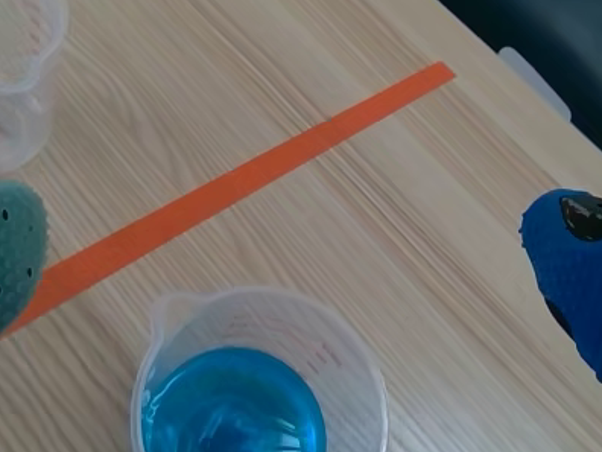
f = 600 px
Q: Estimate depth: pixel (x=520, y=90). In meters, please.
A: 0.496 meters.
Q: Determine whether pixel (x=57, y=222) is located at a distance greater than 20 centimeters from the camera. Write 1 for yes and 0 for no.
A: 1
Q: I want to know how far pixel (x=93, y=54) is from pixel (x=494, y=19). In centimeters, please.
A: 41.5 centimeters.
